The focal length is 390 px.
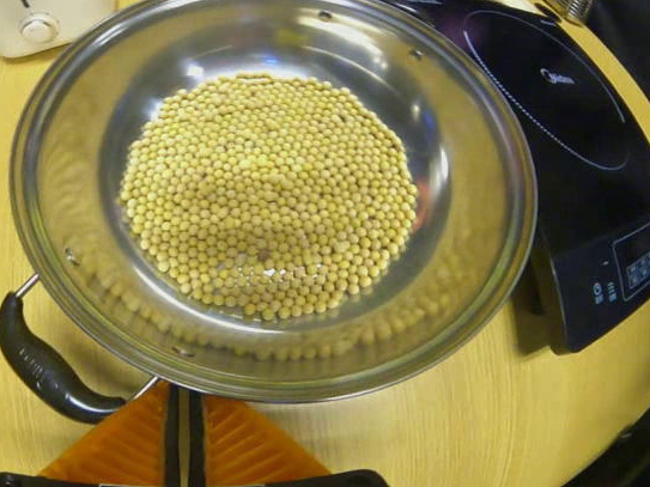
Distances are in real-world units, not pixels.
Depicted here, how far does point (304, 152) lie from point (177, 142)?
0.260ft

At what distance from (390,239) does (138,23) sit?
0.214 m

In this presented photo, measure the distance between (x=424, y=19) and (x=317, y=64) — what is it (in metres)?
0.114

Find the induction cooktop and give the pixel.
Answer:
[579, 147]

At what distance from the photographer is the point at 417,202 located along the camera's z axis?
234mm

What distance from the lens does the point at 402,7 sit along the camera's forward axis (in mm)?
263

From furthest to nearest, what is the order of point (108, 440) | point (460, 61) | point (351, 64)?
point (351, 64), point (460, 61), point (108, 440)

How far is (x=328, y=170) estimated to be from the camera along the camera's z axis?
231 millimetres

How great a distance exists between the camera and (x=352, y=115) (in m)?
0.248

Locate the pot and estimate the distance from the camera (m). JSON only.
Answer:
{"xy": [268, 189], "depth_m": 0.218}

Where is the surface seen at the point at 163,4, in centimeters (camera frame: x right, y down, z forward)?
(-8.7, -17.2, 18.1)

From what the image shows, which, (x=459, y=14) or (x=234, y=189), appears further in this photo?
(x=459, y=14)

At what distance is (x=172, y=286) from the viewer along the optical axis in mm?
186

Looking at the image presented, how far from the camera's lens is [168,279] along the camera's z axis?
0.613 ft

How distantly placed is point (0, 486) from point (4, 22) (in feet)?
1.178

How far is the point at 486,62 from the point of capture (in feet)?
0.821

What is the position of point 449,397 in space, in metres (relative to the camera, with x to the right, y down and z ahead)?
(0.084, 0.105, 0.213)

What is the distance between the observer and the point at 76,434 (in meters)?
0.158

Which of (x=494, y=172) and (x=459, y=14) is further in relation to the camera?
(x=459, y=14)
